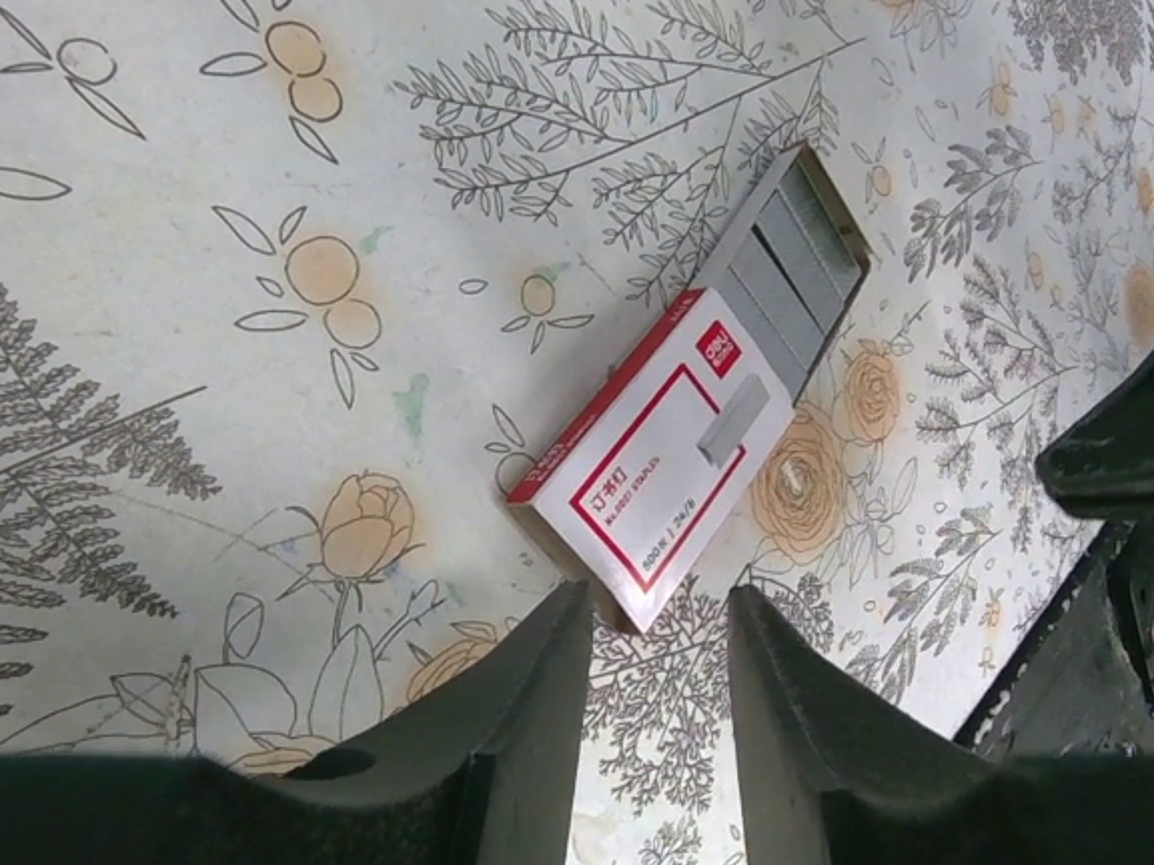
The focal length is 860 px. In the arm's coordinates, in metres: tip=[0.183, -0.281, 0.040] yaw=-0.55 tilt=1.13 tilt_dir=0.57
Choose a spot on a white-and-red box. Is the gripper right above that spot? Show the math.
White-and-red box: pixel (630, 495)
Going straight down, the gripper lands at: (552, 592)
Gap right in the picture ≈ 0.009 m
Gap up in the picture ≈ 0.020 m
Picture right, in the arm's axes = (cos(yaw), sin(yaw)) = (cos(-0.55), sin(-0.55)) = (0.853, -0.523)
Picture up, in the arm's axes = (-sin(yaw), cos(yaw)) = (0.523, 0.853)
Move = gap right × picture right + gap up × picture up = 0.009 × (0.853, -0.523) + 0.020 × (0.523, 0.853) = (0.018, 0.012) m
Target = tip + move = (0.183, -0.281) + (0.018, 0.012) = (0.201, -0.269) m
Distance to move = √(0.018² + 0.012²) = 0.022 m
Lined up (within 0.02 m)? 0.022 ≥ 0.02, so no
